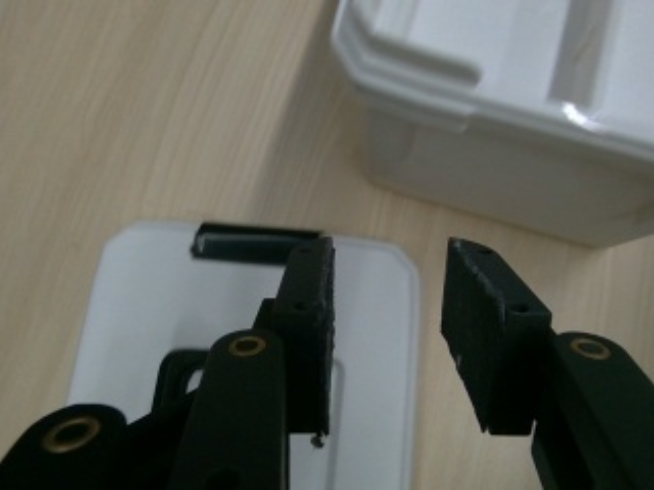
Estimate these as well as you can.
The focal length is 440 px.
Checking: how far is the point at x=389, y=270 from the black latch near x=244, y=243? 3.1 inches
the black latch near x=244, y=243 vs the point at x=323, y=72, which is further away the point at x=323, y=72
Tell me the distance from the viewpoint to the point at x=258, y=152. 11.2 inches
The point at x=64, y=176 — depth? 11.5 inches
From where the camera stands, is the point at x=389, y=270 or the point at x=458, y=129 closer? the point at x=458, y=129
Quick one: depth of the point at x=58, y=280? 10.9 inches
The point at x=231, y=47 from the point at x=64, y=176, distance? 5.4 inches
